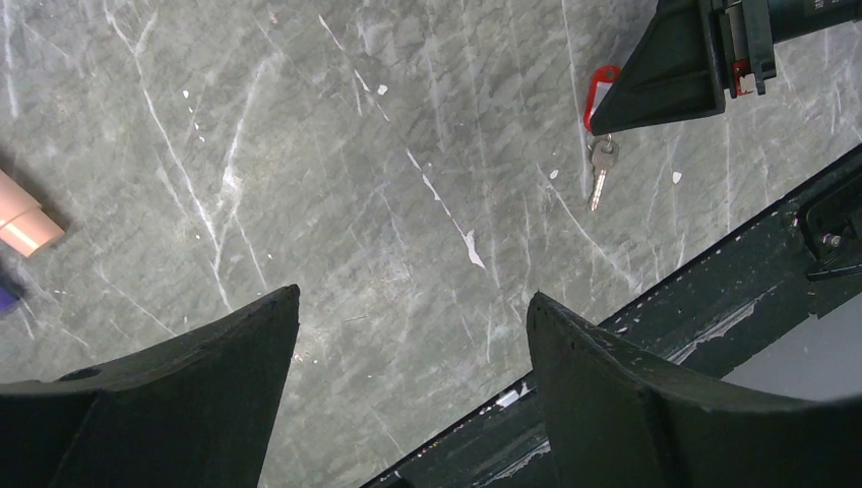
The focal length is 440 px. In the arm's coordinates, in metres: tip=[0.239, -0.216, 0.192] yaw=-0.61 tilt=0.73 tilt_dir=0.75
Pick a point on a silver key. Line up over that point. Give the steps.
Silver key: pixel (606, 153)
Spot straight below the gripper: (378, 226)
Error right in the picture ≈ 0.176 m
Error up in the picture ≈ 0.056 m
Picture right, in the arm's axes = (cos(yaw), sin(yaw)) = (cos(-0.61), sin(-0.61)) = (0.820, -0.573)
Picture up, in the arm's axes = (-sin(yaw), cos(yaw)) = (0.573, 0.820)
Move = error right · picture right + error up · picture up = 0.176 · (0.820, -0.573) + 0.056 · (0.573, 0.820) = (0.176, -0.055) m
Target = tip + move = (0.239, -0.216) + (0.176, -0.055) = (0.415, -0.271) m
Distance to move = √(0.176² + (-0.055)²) = 0.184 m
Lined up to begin with (within 0.02 m)? 0.184 ≥ 0.02, so no
